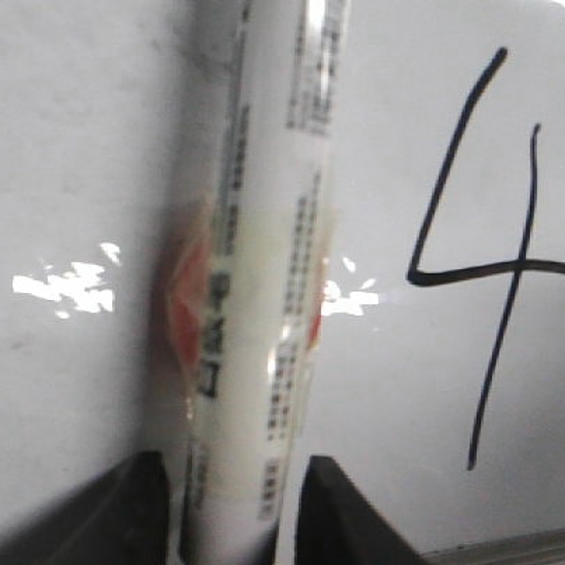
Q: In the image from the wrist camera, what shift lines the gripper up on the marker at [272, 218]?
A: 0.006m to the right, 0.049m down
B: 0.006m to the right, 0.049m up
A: B
